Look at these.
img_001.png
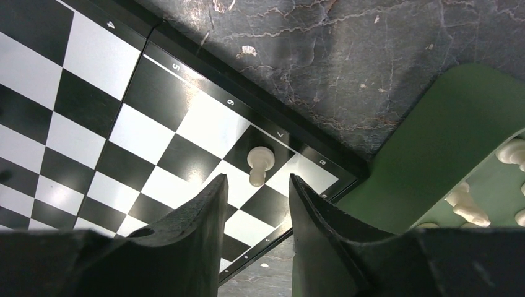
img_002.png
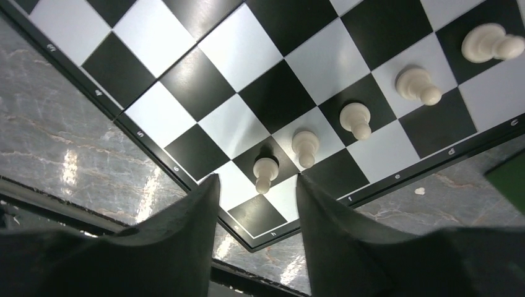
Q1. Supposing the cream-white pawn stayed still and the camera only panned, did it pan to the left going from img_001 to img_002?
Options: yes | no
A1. yes

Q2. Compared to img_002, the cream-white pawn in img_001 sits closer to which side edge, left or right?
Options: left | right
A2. left

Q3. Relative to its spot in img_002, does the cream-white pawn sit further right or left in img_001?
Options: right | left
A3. left

